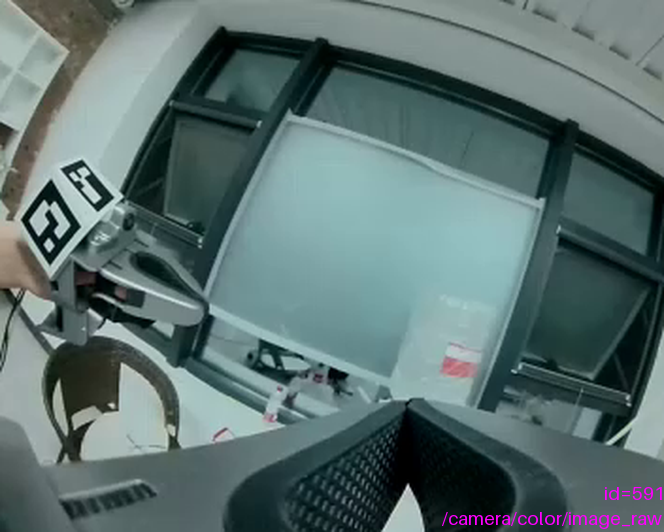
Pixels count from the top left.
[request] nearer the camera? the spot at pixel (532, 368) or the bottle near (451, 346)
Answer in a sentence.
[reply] The closer one is the bottle near (451, 346).
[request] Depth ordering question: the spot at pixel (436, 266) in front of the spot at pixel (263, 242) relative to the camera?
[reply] yep
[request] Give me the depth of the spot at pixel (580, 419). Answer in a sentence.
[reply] Its depth is about 1.26 m.
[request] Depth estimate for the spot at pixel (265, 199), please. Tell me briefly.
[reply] Around 1.63 m.
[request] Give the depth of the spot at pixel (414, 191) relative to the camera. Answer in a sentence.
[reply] It's roughly 1.41 m from the lens.
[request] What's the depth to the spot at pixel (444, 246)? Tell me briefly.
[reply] Depth: 1.36 m.
